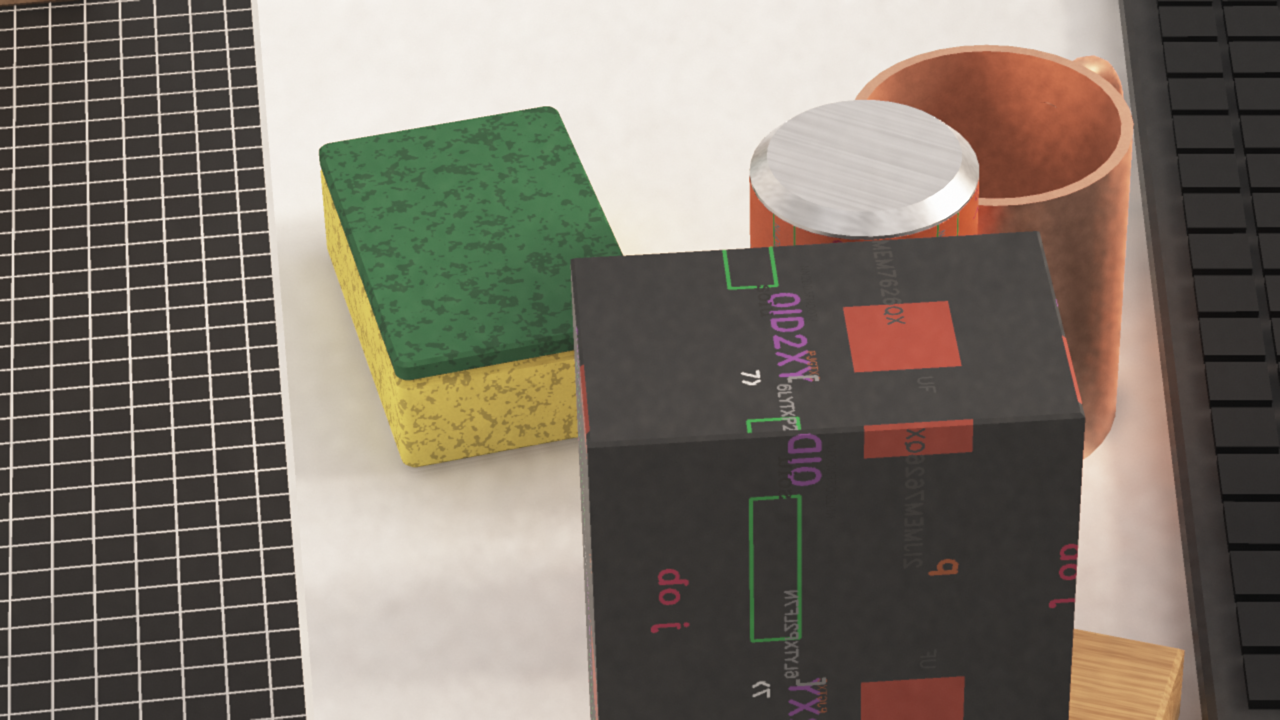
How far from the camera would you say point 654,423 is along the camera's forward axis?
0.801m

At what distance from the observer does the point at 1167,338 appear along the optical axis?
41.99 inches

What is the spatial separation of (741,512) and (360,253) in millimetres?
280

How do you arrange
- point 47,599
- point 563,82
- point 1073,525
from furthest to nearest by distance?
point 47,599 → point 563,82 → point 1073,525

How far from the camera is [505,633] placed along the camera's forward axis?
1000 millimetres

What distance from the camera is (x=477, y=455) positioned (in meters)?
1.054

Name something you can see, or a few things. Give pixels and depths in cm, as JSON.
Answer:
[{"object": "sponge", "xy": [465, 276], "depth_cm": 105.8}]

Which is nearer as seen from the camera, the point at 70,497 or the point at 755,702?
the point at 755,702

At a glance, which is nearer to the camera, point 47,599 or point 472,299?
point 472,299

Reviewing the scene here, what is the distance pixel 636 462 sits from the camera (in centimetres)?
80.0

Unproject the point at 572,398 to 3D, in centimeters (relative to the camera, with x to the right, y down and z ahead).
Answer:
(-1.8, 1.0, 104.9)

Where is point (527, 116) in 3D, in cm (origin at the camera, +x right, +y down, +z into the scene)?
(-3.1, -6.8, 111.6)

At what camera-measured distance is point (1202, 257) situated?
3.569 feet

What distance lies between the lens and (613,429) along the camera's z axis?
2.626 ft

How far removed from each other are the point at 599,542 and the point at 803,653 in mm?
53

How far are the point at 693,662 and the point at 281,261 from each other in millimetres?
325

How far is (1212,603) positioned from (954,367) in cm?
19.3

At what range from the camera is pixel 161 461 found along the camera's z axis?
2142 millimetres
